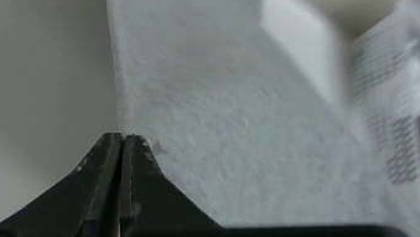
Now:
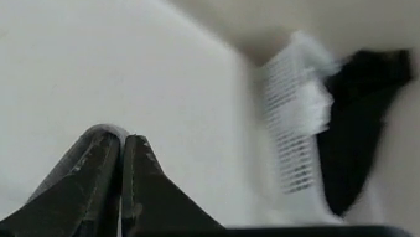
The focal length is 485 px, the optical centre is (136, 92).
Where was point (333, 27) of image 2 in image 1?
out of view
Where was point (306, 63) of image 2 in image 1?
[409, 37]
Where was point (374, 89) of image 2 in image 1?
out of view
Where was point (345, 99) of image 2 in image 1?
out of view
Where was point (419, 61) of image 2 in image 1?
out of view
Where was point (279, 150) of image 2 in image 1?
[375, 135]
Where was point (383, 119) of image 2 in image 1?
out of view
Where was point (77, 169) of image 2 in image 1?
on the gripper
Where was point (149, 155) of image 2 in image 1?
on the gripper
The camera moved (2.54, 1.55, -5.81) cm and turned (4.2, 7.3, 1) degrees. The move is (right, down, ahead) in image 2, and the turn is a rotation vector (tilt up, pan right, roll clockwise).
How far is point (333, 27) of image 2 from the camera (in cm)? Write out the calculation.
Same point in image 1: out of view, so can't triangulate
Estimated depth ≈ 86.9 cm
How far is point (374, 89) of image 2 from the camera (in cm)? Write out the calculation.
Same point in image 1: out of view, so can't triangulate
Estimated depth ≈ 91.2 cm
